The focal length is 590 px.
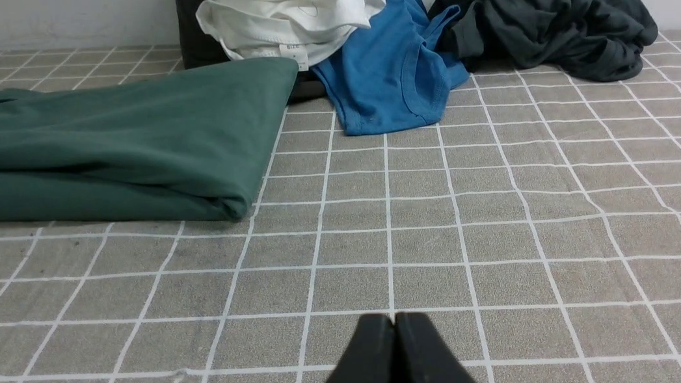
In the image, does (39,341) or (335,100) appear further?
(335,100)

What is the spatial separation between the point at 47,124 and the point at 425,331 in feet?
1.503

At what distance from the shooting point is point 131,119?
48.1 cm

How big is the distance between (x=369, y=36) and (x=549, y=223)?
0.988 ft

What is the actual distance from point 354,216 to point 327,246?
0.124 feet

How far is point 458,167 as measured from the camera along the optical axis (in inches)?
18.82

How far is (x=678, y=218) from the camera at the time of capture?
0.401m

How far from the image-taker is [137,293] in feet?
1.209

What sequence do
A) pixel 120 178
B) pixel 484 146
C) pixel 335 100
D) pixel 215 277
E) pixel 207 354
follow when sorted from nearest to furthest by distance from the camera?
pixel 207 354 → pixel 215 277 → pixel 120 178 → pixel 484 146 → pixel 335 100

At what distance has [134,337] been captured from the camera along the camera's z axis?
0.338 metres

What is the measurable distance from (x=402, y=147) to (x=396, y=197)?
0.082 m

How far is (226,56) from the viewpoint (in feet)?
2.052

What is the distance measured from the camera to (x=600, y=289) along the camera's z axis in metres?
0.345

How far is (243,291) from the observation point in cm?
36.3

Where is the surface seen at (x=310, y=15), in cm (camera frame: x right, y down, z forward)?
(-2.9, -17.3, 58.7)

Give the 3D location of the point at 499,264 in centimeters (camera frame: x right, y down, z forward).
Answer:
(10.1, 4.6, 36.9)

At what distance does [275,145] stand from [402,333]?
0.436 m

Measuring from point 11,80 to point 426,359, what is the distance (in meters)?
0.768

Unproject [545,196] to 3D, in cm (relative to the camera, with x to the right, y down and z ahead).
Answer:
(15.4, 0.4, 43.5)

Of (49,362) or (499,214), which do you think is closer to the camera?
(49,362)

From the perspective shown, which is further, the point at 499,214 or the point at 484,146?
the point at 484,146

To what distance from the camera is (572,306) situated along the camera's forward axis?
13.17 inches

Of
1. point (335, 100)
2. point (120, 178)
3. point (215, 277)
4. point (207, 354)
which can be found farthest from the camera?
point (335, 100)
